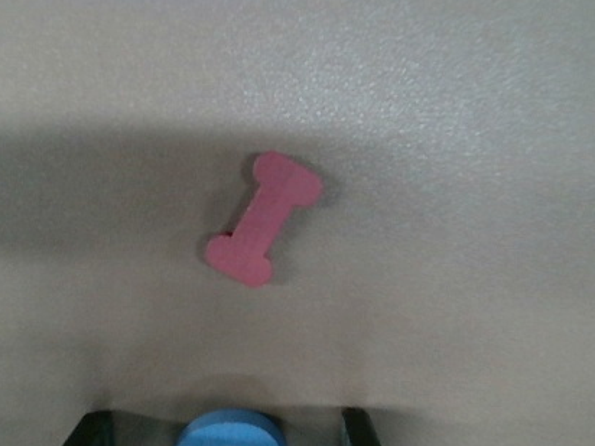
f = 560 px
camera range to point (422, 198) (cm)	14.3
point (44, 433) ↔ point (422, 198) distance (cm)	11.7
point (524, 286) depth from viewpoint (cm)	14.8
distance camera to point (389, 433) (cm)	15.2
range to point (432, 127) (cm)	14.1
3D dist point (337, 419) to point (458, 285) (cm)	4.8
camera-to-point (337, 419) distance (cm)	15.0
